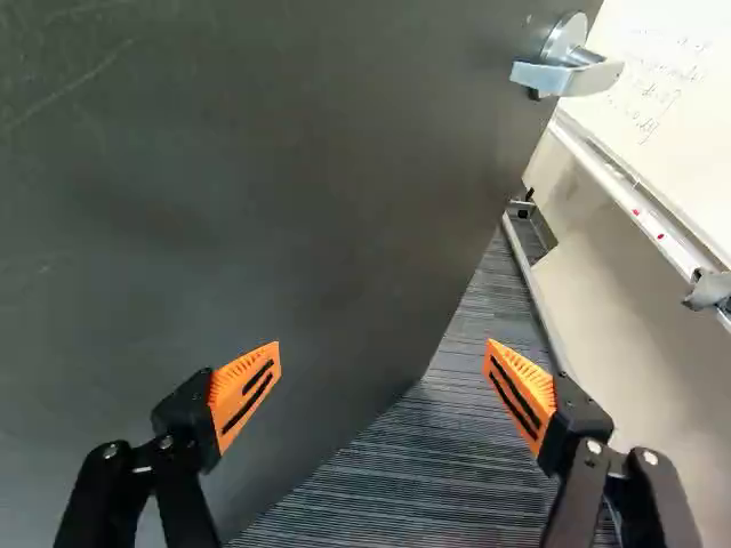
From where the picture was taken, the spot at 676,239 is about 670 mm away.
The spot at 305,512 has a depth from the camera of 798 mm.
In the real scene, the spot at 627,154 and the spot at 668,138 are separated by 135 mm, point to point.
